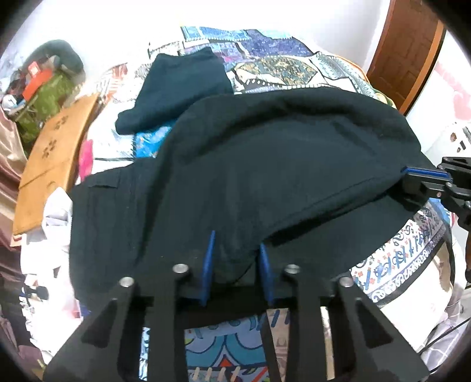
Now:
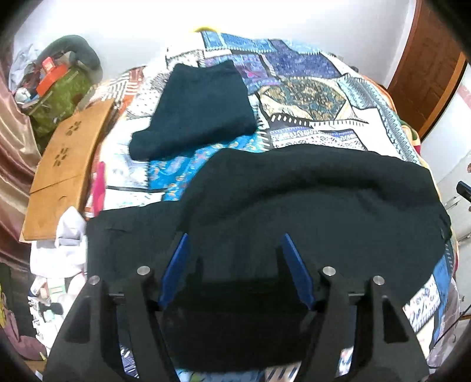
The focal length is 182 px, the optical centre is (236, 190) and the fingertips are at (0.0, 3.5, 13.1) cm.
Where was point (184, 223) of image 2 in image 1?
[166, 165]
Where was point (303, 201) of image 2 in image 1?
[278, 126]
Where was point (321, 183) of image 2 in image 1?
[293, 111]
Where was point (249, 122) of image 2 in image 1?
[225, 86]
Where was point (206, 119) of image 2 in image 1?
[185, 91]
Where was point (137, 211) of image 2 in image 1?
[122, 169]
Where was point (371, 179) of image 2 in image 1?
[340, 107]
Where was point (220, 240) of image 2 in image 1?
[202, 176]
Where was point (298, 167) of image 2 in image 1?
[269, 100]
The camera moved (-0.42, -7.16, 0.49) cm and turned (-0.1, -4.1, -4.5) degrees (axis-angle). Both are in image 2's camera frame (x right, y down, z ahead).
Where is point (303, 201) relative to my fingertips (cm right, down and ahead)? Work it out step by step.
Same point in image 1: (278, 126)
Lens distortion: small
With the camera's turn undone = (278, 126) rotated by (0.1, 4.1, 4.5) degrees = (297, 128)
Disparity in y = 128 − 201 = -73 px
Pixels from centre = 128 − 190 = -62 px
Depth = (focal length × move down − pixels from centre × move ahead) / disparity = (182 × (-7.16) − (-62) × 0.49) / (-73) = (-1303.12 − (-30.38)) / (-73) = -1272.74 / (-73) = 17.4 cm
Right of the camera ≈ 6.7 cm
Down from the camera ≈ 1.2 cm
Offset = (right, down, depth) − fingertips = (6.7, 1.2, 17.4) − (0.0, 3.5, 13.1) = (6.7, -2.3, 4.3) cm
Between the fingers? no
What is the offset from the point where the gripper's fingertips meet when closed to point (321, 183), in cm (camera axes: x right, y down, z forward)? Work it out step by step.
Same point in image 1: (293, 111)
Lens distortion: too large to triangulate
Estimated depth ≈ 16.8 cm
Right of the camera ≈ 8.5 cm
Down from the camera ≈ -0.7 cm
Offset = (right, down, depth) − fingertips = (8.5, -0.7, 16.8) − (0.0, 3.5, 13.1) = (8.5, -4.2, 3.7) cm
Between the fingers? no
